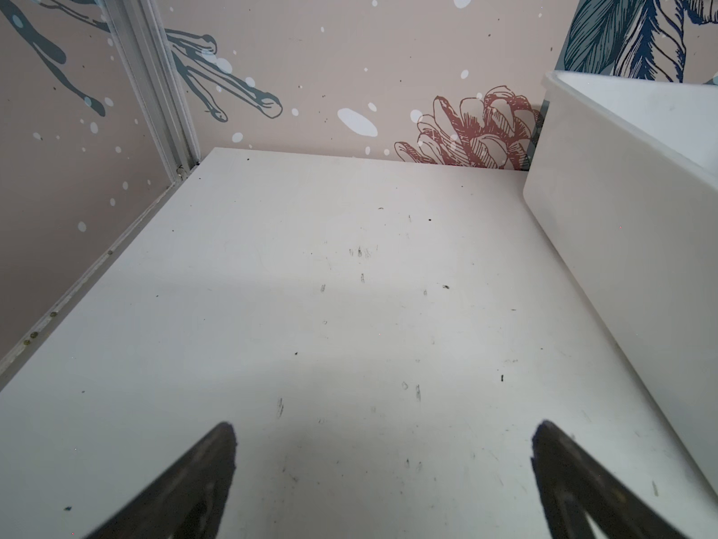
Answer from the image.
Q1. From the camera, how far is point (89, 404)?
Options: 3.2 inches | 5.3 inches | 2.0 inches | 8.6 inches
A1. 8.6 inches

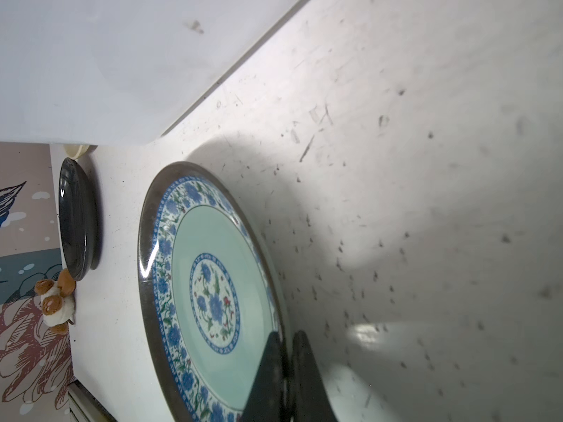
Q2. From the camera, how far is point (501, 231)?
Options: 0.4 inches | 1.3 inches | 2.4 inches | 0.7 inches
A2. 2.4 inches

